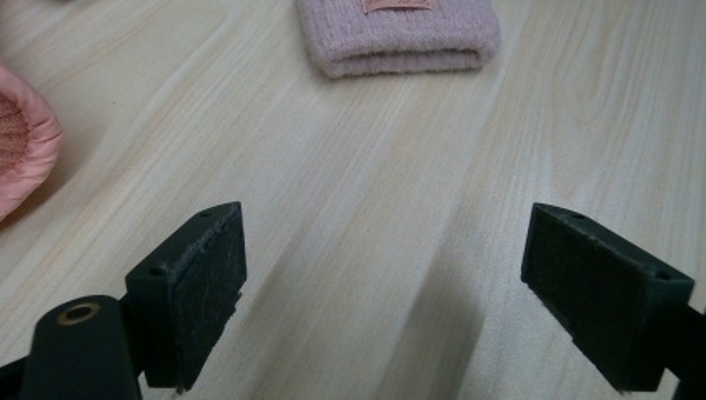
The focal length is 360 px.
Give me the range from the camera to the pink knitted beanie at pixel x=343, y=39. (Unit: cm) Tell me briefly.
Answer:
About 14.0 cm from the camera.
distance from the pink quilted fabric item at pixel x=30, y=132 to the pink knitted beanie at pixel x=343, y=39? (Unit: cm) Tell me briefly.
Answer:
approx 10.6 cm
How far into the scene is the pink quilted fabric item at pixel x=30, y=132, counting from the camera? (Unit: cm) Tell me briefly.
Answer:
Maybe 10.5 cm.
